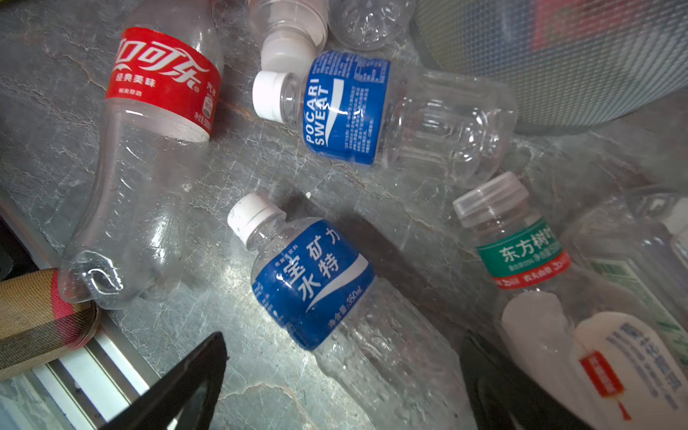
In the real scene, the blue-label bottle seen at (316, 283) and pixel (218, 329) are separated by 11.5 cm, point to point.
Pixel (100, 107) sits 21.8 cm from the camera.
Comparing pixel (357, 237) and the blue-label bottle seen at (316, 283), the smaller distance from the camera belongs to the blue-label bottle seen at (316, 283).
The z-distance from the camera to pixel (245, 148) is 20.4 cm.
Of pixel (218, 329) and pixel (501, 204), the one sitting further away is pixel (218, 329).
